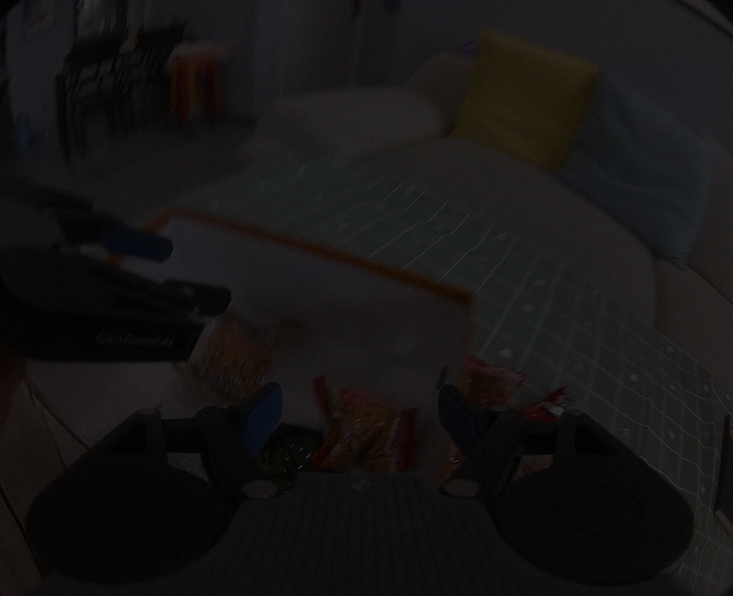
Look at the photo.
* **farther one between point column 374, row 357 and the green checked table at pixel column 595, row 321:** green checked table at pixel column 595, row 321
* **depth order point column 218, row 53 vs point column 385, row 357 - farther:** point column 218, row 53
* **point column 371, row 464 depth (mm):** 225
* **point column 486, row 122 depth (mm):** 878
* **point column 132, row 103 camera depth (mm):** 2062
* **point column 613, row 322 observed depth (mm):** 434
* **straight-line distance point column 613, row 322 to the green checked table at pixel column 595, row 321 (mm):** 44
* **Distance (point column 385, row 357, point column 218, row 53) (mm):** 2408
